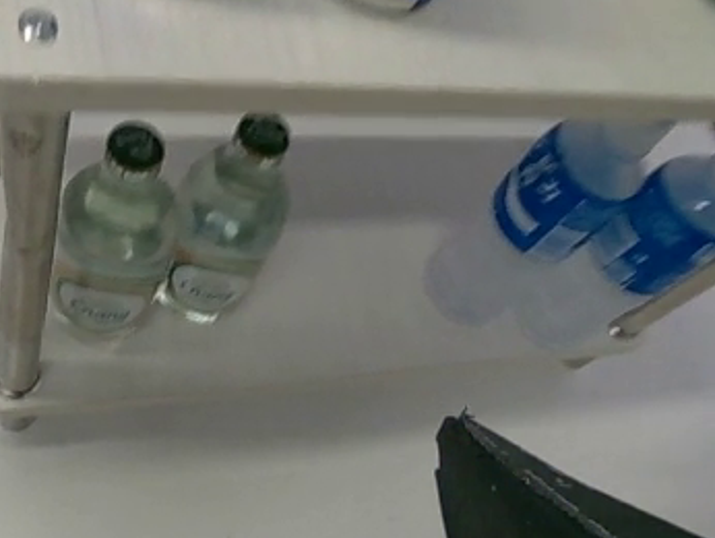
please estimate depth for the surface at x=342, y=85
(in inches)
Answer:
10.9 in
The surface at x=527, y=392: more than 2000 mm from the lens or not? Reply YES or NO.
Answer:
NO
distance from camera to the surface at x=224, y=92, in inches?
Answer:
10.2 in
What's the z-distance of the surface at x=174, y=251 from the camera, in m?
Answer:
0.443 m
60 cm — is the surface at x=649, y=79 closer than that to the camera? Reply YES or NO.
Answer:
YES
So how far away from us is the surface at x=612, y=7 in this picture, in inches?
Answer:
13.9 in
